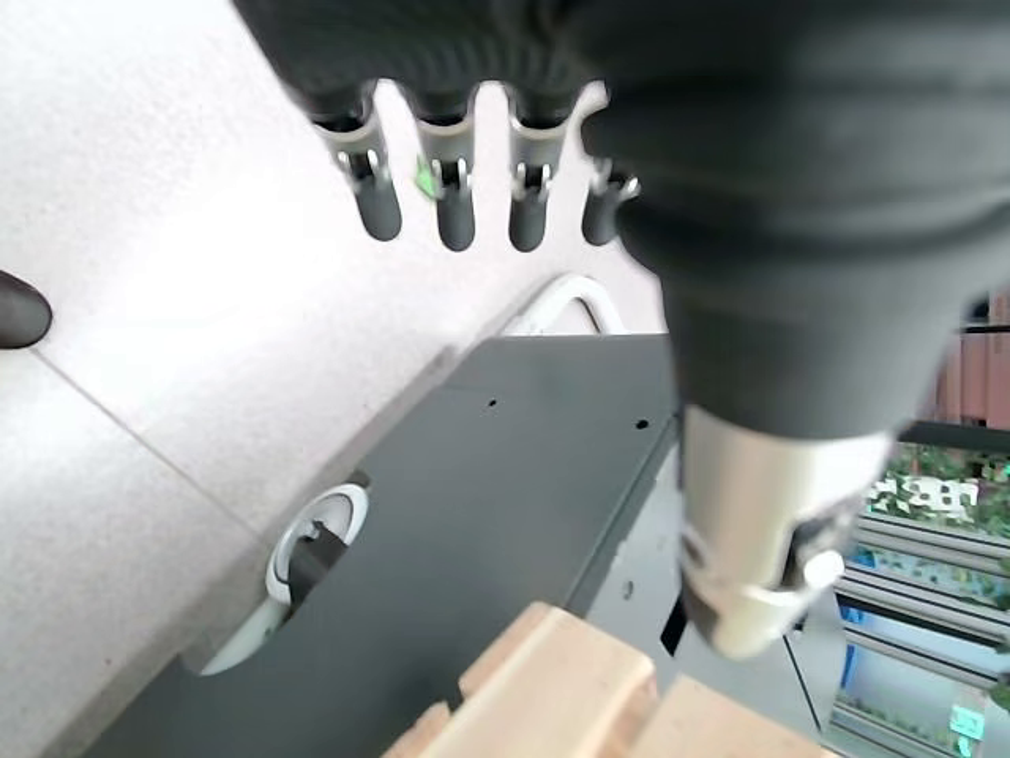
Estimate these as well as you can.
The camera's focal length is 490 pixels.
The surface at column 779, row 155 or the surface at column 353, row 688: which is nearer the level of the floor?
surface at column 353, row 688

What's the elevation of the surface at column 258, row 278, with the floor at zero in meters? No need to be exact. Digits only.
0.00

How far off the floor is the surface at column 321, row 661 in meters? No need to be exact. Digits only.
0.25

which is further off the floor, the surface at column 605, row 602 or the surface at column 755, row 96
surface at column 755, row 96

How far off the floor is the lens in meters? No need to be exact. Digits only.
0.65

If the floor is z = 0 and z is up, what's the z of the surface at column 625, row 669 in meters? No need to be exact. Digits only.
0.57

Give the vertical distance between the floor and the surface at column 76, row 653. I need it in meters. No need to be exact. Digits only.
0.00

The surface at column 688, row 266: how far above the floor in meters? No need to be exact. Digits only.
0.62

